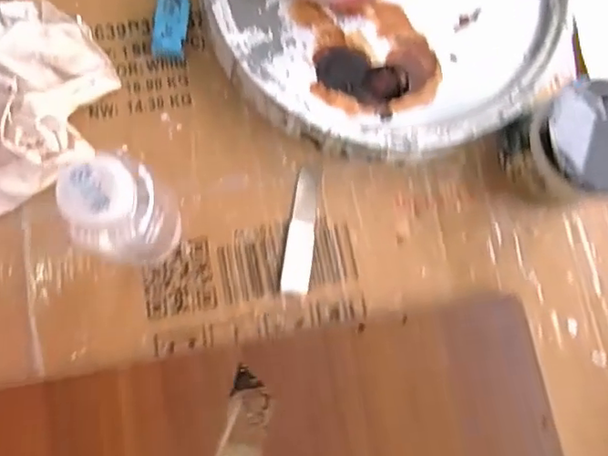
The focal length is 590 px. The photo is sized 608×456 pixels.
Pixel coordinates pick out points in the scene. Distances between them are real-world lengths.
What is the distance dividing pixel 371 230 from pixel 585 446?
20.7 centimetres

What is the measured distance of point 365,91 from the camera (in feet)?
1.462

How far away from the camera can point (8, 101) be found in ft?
1.289

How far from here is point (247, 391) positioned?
0.229 metres

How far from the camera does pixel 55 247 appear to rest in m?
0.421

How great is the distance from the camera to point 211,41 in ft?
1.500

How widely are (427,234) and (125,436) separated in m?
0.258

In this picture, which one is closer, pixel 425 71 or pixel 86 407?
pixel 86 407

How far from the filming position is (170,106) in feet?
1.468

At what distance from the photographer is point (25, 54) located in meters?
0.416

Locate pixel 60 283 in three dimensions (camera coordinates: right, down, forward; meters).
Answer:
(-0.175, 0.039, 0.422)

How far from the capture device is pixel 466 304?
1.472ft

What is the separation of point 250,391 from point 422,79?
304mm

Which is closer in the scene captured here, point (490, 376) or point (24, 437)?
point (24, 437)

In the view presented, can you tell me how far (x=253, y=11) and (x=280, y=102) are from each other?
8.4 centimetres

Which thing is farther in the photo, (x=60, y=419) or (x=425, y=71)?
(x=425, y=71)

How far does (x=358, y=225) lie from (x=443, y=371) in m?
0.119

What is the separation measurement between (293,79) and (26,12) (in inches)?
8.45

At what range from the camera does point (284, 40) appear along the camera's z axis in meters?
0.443

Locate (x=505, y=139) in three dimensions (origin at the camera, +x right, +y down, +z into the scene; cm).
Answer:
(15.5, -7.0, 46.1)

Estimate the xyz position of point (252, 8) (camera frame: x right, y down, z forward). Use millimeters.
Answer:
(-41, -172, 444)
